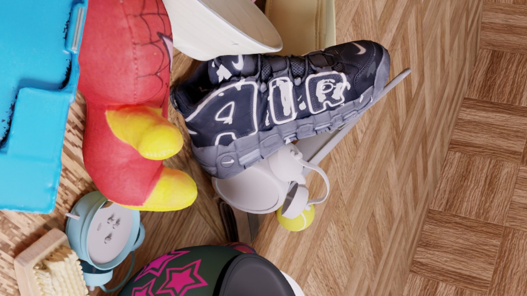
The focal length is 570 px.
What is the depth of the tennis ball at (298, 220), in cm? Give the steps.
Edges: (276, 217), (315, 213)
True size ≈ 6.6 cm
Size in the image = √((315 - 276)² + (217 - 213)²) = 39 px
Distance from the camera = focal length × true size / size in the image = 570 × 6.6 / 39 = 96.5 cm
